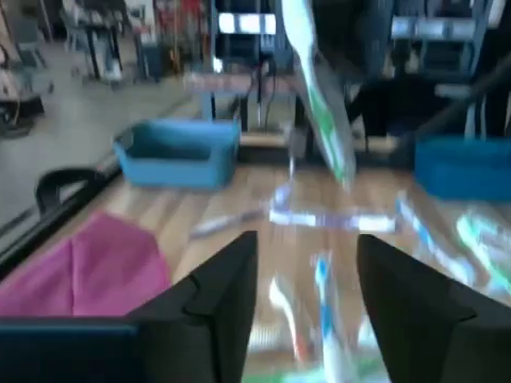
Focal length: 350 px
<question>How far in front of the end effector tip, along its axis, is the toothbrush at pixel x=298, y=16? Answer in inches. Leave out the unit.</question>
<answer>3.7</answer>
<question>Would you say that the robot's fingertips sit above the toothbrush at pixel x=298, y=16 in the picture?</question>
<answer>No.</answer>
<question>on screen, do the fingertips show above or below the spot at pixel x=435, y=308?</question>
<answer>Above.</answer>
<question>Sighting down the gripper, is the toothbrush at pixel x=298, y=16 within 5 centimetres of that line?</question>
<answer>No.</answer>
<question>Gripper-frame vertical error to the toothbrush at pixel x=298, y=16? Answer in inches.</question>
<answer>up 3.2</answer>
